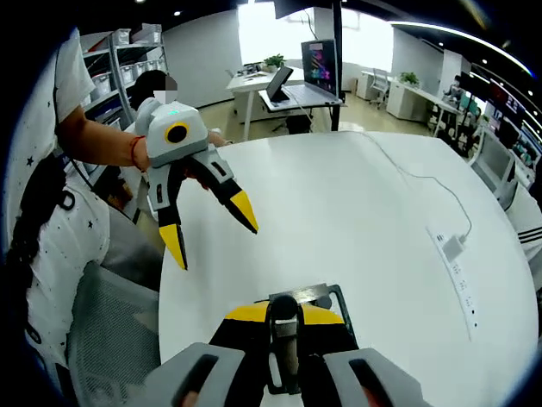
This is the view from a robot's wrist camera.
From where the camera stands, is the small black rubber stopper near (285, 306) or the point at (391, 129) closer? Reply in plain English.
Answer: The small black rubber stopper near (285, 306), by the look of it.
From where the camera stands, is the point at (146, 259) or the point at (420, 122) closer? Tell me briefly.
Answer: The point at (146, 259), by the look of it.
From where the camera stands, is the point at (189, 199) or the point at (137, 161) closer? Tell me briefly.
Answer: The point at (137, 161), by the look of it.
